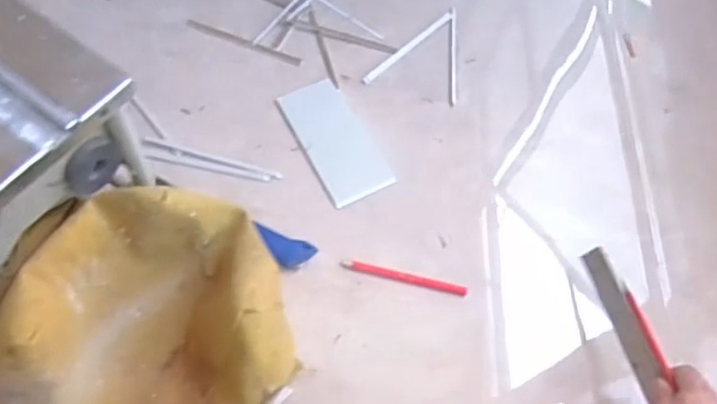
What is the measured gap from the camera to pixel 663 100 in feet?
3.151

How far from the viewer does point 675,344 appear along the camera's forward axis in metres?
0.771

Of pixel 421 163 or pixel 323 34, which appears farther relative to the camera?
pixel 323 34

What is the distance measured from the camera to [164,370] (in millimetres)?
603

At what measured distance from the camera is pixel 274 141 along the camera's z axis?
2.771ft

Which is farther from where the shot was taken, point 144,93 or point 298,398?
point 144,93

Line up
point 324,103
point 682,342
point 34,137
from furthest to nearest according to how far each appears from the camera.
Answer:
point 324,103
point 682,342
point 34,137

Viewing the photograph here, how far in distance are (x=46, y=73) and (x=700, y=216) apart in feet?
2.692

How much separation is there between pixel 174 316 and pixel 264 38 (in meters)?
0.467

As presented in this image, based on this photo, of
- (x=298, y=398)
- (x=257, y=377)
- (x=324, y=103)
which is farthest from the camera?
(x=324, y=103)

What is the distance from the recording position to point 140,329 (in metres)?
0.614

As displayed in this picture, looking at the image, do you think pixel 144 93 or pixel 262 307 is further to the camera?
pixel 144 93

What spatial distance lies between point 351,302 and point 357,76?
1.107ft

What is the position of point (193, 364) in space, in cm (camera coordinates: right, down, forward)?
(-15.8, 15.6, 59.7)

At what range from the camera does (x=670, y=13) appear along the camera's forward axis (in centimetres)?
117.9

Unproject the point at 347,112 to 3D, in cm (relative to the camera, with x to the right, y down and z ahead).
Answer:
(-1.5, -12.3, 86.9)

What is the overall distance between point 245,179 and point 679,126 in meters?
0.632

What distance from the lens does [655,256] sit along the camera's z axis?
813 millimetres

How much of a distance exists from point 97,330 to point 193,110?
1.167 ft

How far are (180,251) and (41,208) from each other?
0.432 feet

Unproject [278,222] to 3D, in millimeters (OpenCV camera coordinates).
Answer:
(-100, 25, 781)

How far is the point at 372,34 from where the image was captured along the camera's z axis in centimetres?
94.6

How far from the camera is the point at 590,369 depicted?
73.3 cm
